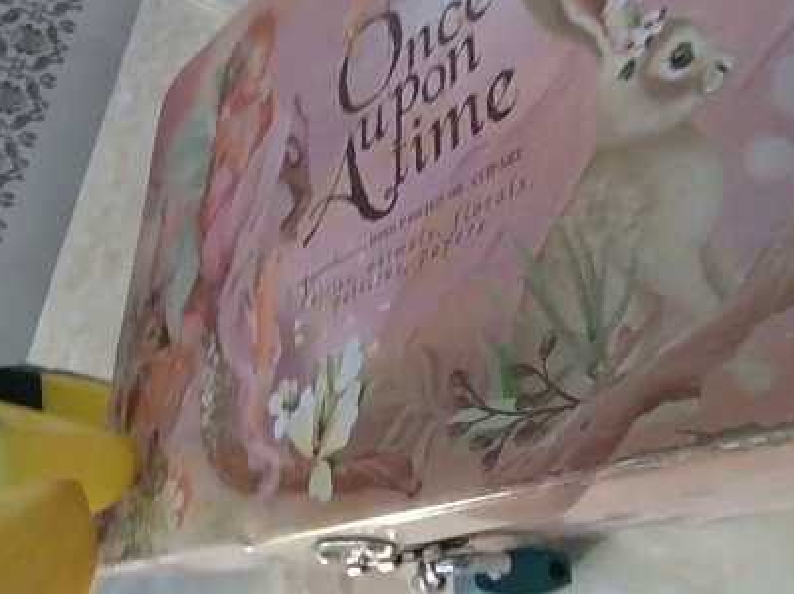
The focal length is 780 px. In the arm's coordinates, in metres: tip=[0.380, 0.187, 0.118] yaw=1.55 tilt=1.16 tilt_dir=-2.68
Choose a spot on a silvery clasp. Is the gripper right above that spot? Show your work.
Silvery clasp: pixel (367, 553)
Where the gripper would land: (592, 533)
Gap right in the picture ≈ -0.066 m
Gap up in the picture ≈ 0.003 m
Picture right, in the arm's axes = (cos(yaw), sin(yaw)) = (cos(1.55), sin(1.55)) = (0.021, 1.000)
Picture up, in the arm's axes = (-sin(yaw), cos(yaw)) = (-1.000, 0.021)
Move = gap right * picture right + gap up * picture up = -0.066 * (0.021, 1.000) + 0.003 * (-1.000, 0.021) = (-0.004, -0.066) m
Goal = tip + move = (0.380, 0.187) + (-0.004, -0.066) = (0.376, 0.121) m
Distance to move = sqrt((-0.004)^2 + (-0.066)^2) = 0.066 m
Lined up (within 0.02 m)? 0.066 >= 0.02, so no
